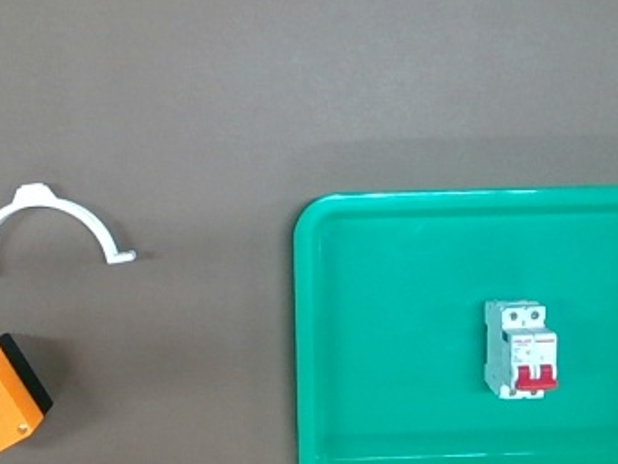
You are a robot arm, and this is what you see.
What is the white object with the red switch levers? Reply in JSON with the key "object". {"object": "circuit breaker"}
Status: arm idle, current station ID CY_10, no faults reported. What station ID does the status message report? CY_10
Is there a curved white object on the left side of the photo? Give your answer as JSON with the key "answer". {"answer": "yes"}
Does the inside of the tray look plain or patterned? The inside of the tray looks plain, with no printed pattern.
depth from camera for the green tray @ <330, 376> 61.3 centimeters
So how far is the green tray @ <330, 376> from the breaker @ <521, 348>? 16.1 centimeters
